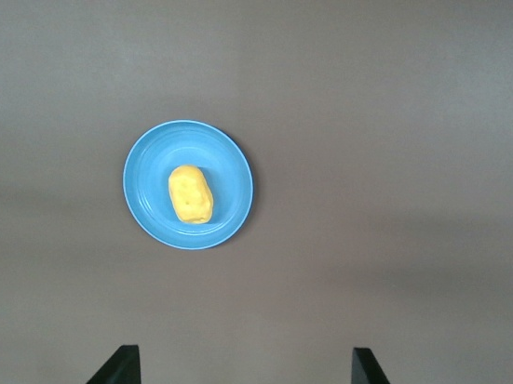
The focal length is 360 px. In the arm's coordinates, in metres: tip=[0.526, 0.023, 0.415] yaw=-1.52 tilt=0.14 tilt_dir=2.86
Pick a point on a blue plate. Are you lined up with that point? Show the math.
Blue plate: pixel (172, 144)
Going straight down, the gripper lands at: (275, 197)
Offset right in the picture ~ -0.156 m
Offset up in the picture ~ 0.082 m
Picture right, in the arm's axes = (cos(yaw), sin(yaw)) = (cos(-1.52), sin(-1.52)) = (0.051, -0.999)
Picture up, in the arm's axes = (-sin(yaw), cos(yaw)) = (0.999, 0.051)
Move = offset right * picture right + offset up * picture up = -0.156 * (0.051, -0.999) + 0.082 * (0.999, 0.051) = (0.074, 0.160) m
Goal = tip + move = (0.526, 0.023) + (0.074, 0.160) = (0.600, 0.183) m
Length of the move = sqrt(0.074**2 + 0.160**2) = 0.176 m
Lined up (within 0.02 m)? 0.176 >= 0.02, so no
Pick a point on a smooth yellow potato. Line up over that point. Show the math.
Smooth yellow potato: pixel (191, 195)
Going straight down, the gripper lands at: (275, 197)
Offset right in the picture ~ -0.121 m
Offset up in the picture ~ 0.010 m
Picture right, in the arm's axes = (cos(yaw), sin(yaw)) = (cos(-1.52), sin(-1.52)) = (0.051, -0.999)
Picture up, in the arm's axes = (-sin(yaw), cos(yaw)) = (0.999, 0.051)
Move = offset right * picture right + offset up * picture up = -0.121 * (0.051, -0.999) + 0.010 * (0.999, 0.051) = (0.004, 0.121) m
Goal = tip + move = (0.526, 0.023) + (0.004, 0.121) = (0.530, 0.144) m
Length of the move = sqrt(0.004**2 + 0.121**2) = 0.121 m
Lined up to begin with (within 0.02 m)? 0.121 >= 0.02, so no
